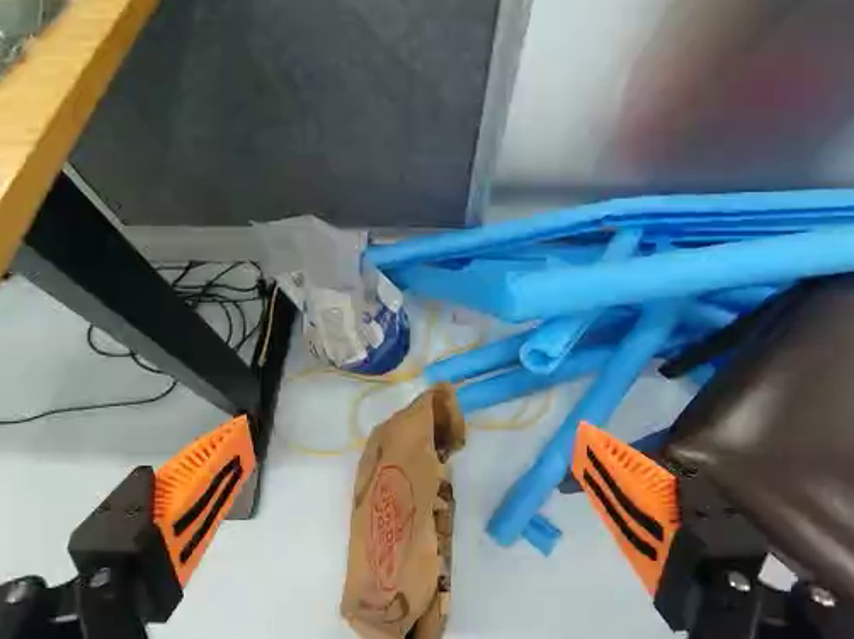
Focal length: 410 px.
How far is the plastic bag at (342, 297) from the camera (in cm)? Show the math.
Actual span ≈ 35.7 cm
Endpoints: (297, 218), (384, 372)
Span in the image = √((384 - 297)² + (372 - 218)²) = 177 px
Distance from the camera = focal length · actual span / span in the image = 410 · 35.7 / 177 = 82.7 cm
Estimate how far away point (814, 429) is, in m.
0.450
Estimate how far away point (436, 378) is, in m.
0.907
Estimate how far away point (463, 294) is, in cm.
67.4
